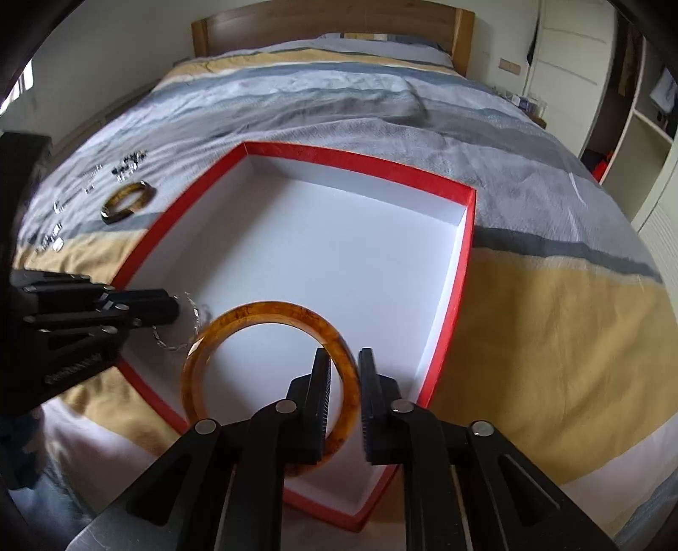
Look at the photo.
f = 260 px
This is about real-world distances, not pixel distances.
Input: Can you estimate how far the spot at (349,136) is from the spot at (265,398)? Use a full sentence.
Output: The segment joining the spot at (265,398) and the spot at (349,136) has a length of 27.6 cm.
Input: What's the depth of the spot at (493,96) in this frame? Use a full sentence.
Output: From where the picture was taken, the spot at (493,96) is about 57.3 cm away.
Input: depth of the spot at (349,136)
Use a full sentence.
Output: The camera is separated from the spot at (349,136) by 26.5 cm.
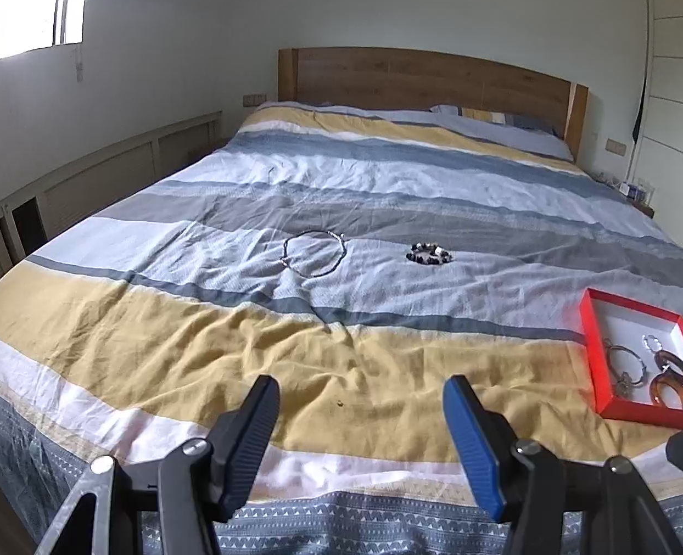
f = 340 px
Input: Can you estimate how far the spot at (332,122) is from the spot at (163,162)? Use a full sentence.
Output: The segment joining the spot at (163,162) and the spot at (332,122) has a length of 94.7 cm.
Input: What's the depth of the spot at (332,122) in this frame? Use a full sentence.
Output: From where the picture was taken, the spot at (332,122) is about 145.6 cm away.
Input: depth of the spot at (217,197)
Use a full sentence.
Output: The camera is separated from the spot at (217,197) by 71.3 cm.
